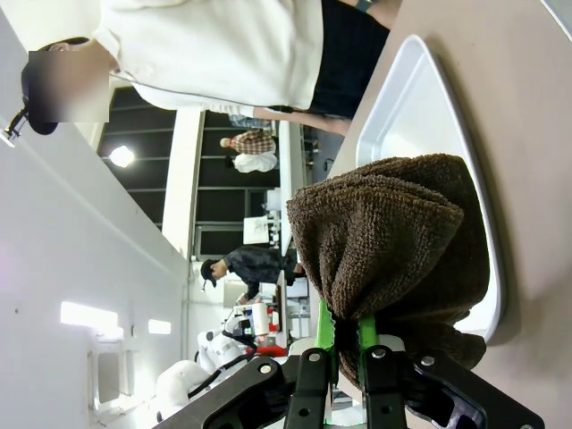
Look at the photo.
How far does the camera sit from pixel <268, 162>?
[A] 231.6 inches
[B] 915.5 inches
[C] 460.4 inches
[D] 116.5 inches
A
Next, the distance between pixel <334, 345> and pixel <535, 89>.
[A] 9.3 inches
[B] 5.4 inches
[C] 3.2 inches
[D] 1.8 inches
A
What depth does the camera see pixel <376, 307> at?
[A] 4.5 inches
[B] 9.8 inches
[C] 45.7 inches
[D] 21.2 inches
A
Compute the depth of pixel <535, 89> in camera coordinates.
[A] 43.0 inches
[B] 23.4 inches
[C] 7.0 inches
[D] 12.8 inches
C
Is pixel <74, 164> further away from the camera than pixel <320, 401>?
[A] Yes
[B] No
A
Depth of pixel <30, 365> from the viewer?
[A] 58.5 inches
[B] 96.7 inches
A
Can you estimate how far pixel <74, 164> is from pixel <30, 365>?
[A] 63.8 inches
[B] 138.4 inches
A
